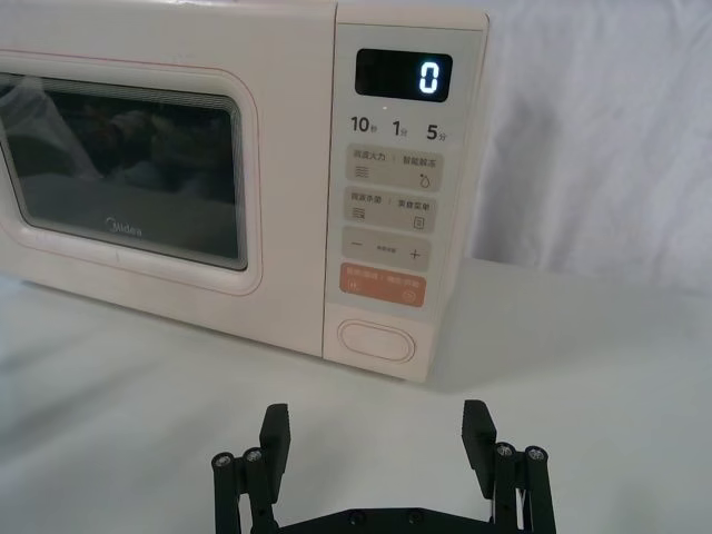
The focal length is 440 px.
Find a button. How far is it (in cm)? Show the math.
Position in the image: (364, 338)
Endpoints: (339, 331), (414, 349)
Size in the image = √((414 - 339)² + (349 - 331)²) = 77 px
Physical size ≈ 5.6 cm
Distance from the camera = focal length · physical size / size in the image = 440 · 5.6 / 77 = 32.0 cm
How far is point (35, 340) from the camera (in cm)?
35.1
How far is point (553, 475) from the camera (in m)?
0.274
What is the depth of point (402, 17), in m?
0.225
